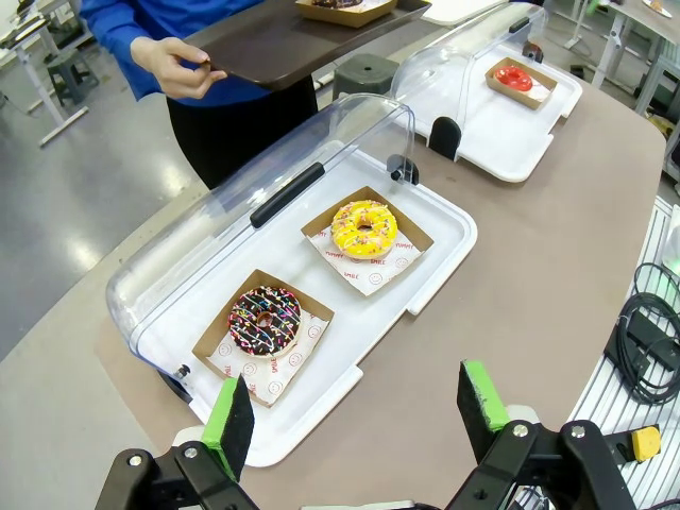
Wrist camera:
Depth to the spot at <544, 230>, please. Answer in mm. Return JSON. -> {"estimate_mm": 560}
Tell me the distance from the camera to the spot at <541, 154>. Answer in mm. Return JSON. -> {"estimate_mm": 609}
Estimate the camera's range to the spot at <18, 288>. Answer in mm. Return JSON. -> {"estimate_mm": 1594}
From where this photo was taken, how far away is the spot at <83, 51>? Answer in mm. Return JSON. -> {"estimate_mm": 3079}
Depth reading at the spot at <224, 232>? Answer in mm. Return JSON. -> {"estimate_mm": 358}
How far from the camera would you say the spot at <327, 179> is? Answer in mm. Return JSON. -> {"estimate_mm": 626}
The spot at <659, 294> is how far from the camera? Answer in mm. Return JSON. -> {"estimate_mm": 633}
